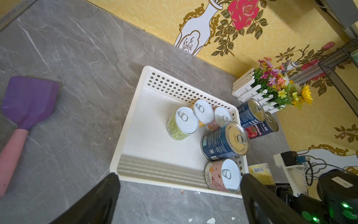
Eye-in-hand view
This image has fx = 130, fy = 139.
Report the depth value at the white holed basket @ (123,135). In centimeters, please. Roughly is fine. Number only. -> 24
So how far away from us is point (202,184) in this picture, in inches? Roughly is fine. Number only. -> 14
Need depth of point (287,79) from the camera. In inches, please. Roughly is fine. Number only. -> 20
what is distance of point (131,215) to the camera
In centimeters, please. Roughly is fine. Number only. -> 27
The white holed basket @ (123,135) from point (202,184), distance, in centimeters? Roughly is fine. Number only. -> 26
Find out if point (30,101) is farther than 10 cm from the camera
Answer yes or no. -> Yes
